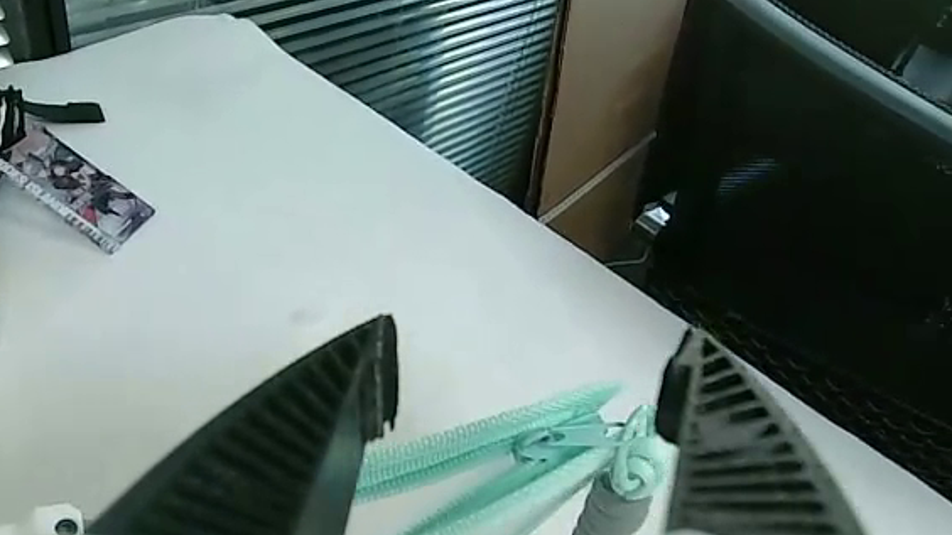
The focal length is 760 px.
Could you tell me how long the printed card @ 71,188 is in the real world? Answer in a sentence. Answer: At its longest, the printed card @ 71,188 measures roughly 3.8 in.
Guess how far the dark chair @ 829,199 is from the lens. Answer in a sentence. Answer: Along the camera's viewing axis, the dark chair @ 829,199 is 20.6 in out.
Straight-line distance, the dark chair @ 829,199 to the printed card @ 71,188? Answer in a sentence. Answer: A string stretched from the dark chair @ 829,199 to the printed card @ 71,188 would measure 20.2 in.
